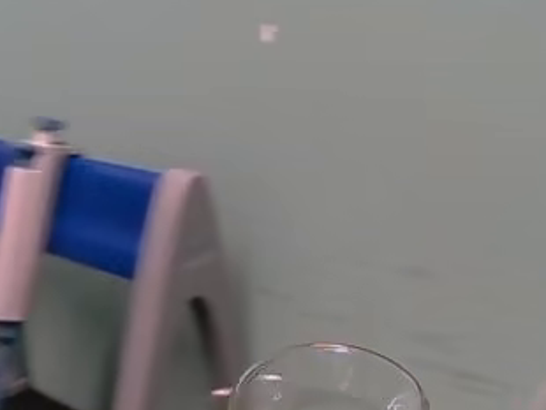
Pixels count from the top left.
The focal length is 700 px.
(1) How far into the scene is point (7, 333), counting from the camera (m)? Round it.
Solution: 0.46
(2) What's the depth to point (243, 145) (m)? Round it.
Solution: 0.50
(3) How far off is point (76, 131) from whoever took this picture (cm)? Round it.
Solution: 60
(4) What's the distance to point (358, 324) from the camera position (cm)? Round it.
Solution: 47
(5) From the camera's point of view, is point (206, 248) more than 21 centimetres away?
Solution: yes
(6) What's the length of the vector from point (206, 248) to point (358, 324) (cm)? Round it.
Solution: 12
